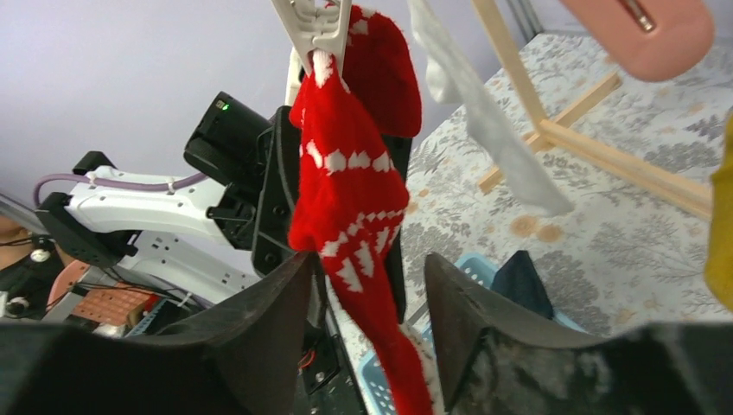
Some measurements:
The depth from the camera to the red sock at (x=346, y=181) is 13 centimeters.
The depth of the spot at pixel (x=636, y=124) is 52 centimeters.
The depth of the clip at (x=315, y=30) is 13 centimeters.
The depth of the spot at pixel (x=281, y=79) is 75 centimeters.
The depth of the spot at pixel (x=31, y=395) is 3 centimeters.
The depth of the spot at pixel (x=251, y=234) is 35 centimeters.
